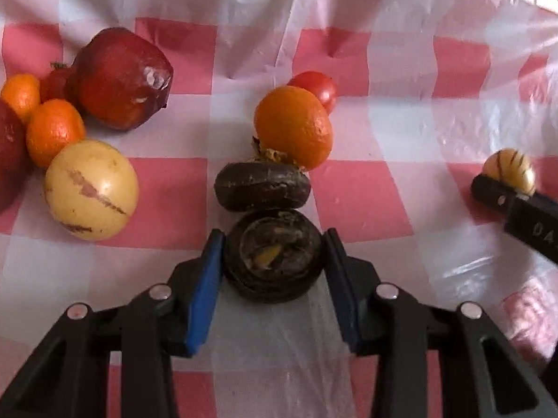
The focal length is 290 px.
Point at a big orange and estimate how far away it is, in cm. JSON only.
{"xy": [294, 127], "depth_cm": 13.6}
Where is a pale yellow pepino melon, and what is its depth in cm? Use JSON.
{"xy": [91, 190], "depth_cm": 9.3}
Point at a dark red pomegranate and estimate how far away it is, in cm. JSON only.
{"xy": [124, 78], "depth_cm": 13.3}
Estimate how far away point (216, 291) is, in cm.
9.6
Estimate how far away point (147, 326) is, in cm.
6.1
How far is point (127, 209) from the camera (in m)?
0.11
